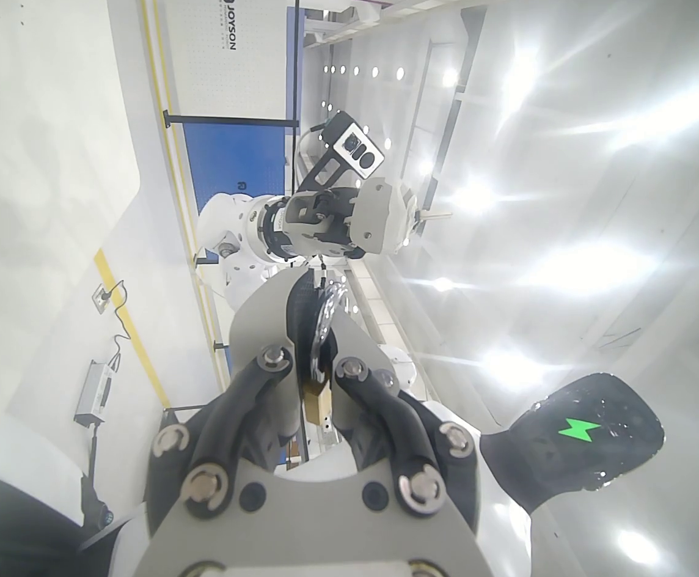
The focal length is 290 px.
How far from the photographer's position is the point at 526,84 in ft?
12.744

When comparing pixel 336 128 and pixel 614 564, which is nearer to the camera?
pixel 336 128

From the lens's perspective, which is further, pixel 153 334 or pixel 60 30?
pixel 153 334

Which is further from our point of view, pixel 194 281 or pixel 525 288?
pixel 525 288

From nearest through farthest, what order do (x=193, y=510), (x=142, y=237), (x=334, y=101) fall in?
(x=193, y=510) < (x=142, y=237) < (x=334, y=101)

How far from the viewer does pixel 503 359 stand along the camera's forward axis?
4567 millimetres

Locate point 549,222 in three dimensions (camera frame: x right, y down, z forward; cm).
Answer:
(252.3, -83.5, 384.3)

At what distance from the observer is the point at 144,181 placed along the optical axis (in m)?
2.012

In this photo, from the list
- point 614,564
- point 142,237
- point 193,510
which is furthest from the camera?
point 614,564

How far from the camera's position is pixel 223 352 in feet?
13.719

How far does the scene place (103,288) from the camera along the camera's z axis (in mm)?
1402

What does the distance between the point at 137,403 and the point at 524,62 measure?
563.2cm

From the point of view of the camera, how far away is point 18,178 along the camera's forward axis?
22.8 cm

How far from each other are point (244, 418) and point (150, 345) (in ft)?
7.740

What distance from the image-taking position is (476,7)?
14.607 feet

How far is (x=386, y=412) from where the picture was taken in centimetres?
8.0

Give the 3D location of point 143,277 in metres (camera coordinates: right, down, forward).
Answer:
(-1.445, -0.082, 1.906)

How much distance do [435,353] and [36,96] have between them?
20.073ft

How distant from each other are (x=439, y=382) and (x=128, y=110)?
577.8 centimetres

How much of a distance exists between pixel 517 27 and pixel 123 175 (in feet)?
17.816

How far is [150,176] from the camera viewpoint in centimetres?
212.7

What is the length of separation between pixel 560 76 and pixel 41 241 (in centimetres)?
495.0

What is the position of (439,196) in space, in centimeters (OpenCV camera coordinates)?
(165.5, -169.4, 556.7)
